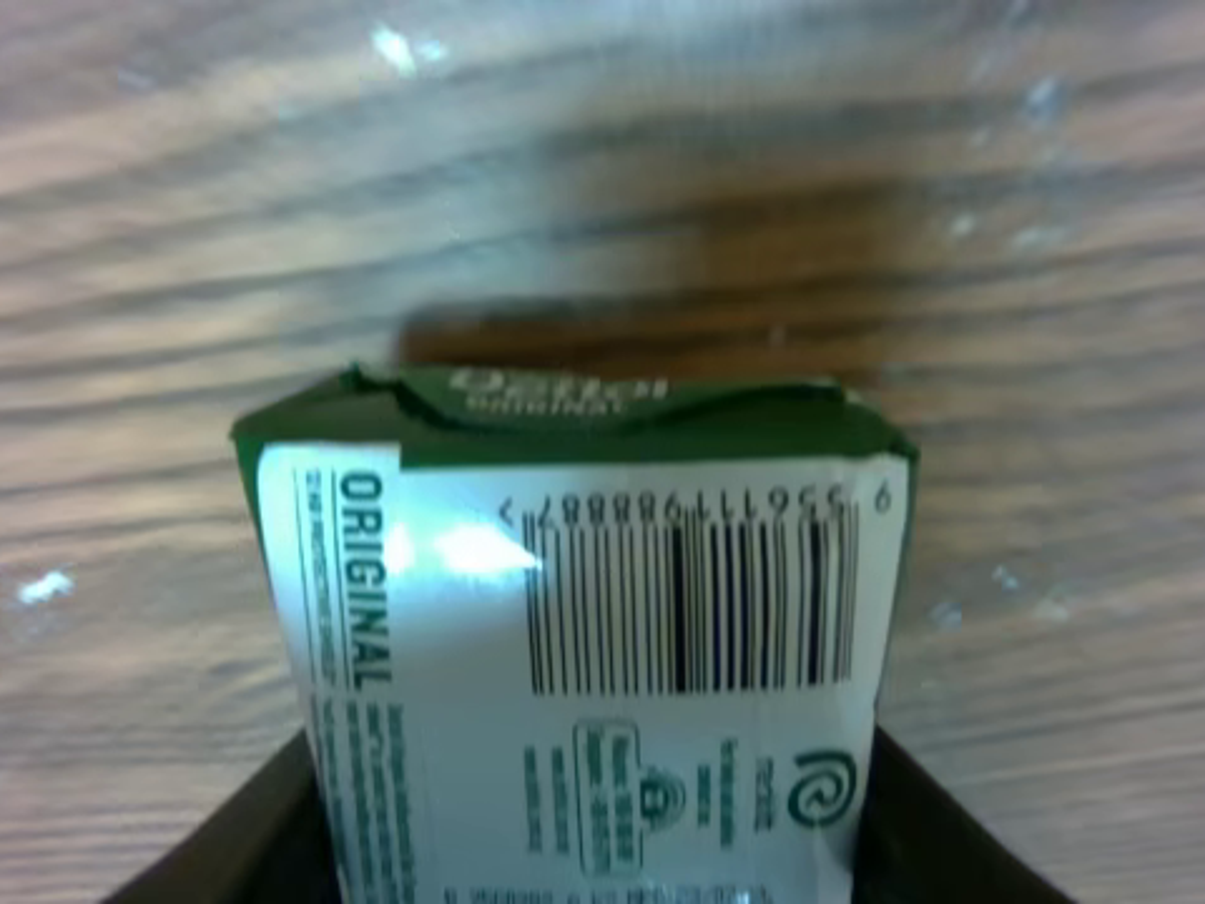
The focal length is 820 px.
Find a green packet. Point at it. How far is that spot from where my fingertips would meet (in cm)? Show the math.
Where the fingertips would meet: pixel (591, 748), depth ≈ 9.5 cm
Green packet: pixel (586, 556), depth ≈ 6.1 cm
Forward = object depth − fingertip depth = 6.1 − 9.5 = -3.4 cm
Right of the fingertips ≈ 0.0 cm
Down from the fingertips ≈ -2.7 cm
Straight-line distance = √(forward² + right² + down²) = √((-3.4)² + 0.0² + (-2.7)²) = 4.3 cm
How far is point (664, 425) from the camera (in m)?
0.07
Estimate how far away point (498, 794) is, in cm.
6.6
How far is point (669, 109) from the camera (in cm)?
8.7
